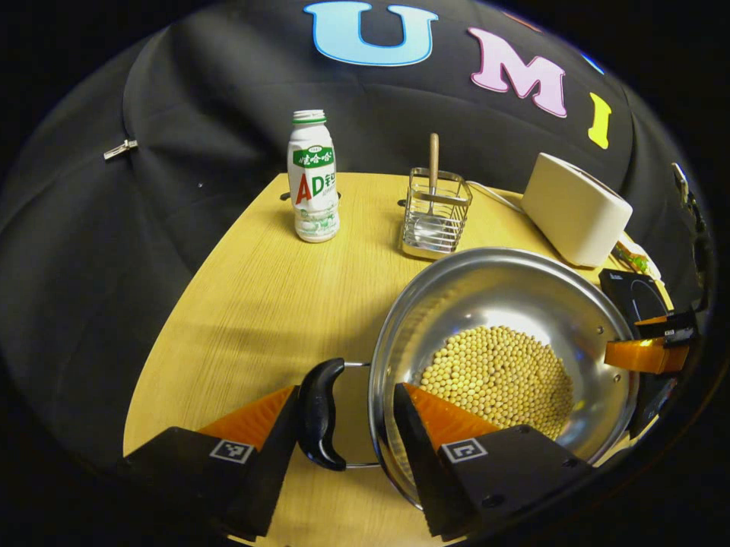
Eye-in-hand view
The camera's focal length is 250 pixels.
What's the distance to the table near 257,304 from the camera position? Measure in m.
The depth is 0.231 m.
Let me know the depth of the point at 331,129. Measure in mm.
The depth is 498 mm.
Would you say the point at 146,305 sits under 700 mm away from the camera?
yes
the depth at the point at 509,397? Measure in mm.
159 mm.
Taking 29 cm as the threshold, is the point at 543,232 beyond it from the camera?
yes
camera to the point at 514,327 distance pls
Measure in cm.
Close to 21.1 cm.
